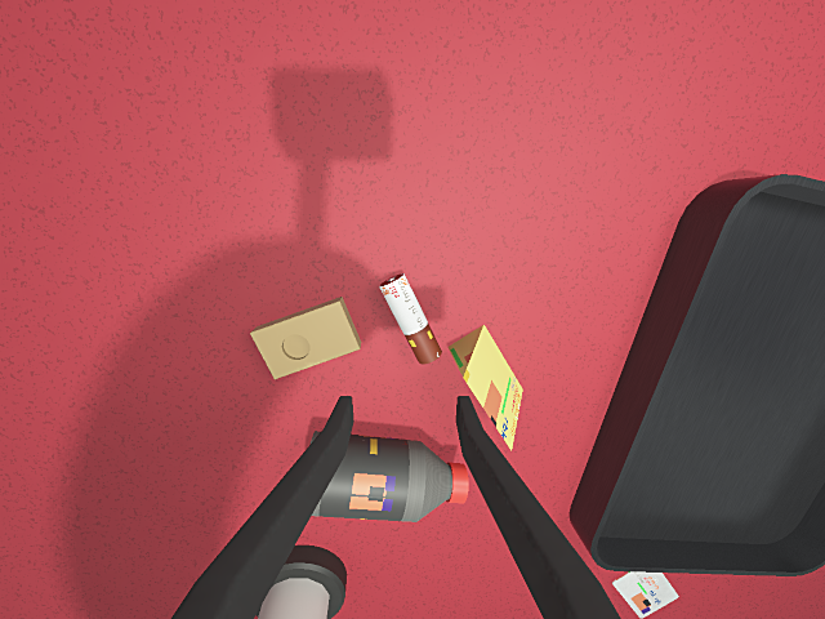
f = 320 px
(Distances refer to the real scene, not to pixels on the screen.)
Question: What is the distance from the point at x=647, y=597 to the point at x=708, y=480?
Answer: around 179 mm

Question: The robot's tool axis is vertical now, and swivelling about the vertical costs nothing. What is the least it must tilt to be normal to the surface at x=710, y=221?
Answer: around 90 deg

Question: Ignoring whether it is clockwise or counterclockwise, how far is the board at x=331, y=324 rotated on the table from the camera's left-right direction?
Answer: around 19 deg

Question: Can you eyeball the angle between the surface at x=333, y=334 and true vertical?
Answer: around 90 deg

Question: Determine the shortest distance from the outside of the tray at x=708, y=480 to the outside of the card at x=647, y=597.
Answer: around 30 mm

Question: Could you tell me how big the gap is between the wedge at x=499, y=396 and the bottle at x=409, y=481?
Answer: around 44 mm

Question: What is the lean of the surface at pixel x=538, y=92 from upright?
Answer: around 90 deg

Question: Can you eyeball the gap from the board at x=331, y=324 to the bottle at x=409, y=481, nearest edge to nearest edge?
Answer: around 52 mm

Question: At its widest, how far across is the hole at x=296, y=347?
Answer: around 20 mm

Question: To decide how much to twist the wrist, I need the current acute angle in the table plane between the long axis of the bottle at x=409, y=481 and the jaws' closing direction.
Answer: around 11 deg

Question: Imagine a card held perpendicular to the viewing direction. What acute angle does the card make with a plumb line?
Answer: around 73 deg

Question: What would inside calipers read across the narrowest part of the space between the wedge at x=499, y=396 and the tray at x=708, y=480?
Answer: around 88 mm

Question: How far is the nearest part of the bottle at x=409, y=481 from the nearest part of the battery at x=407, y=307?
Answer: around 68 mm

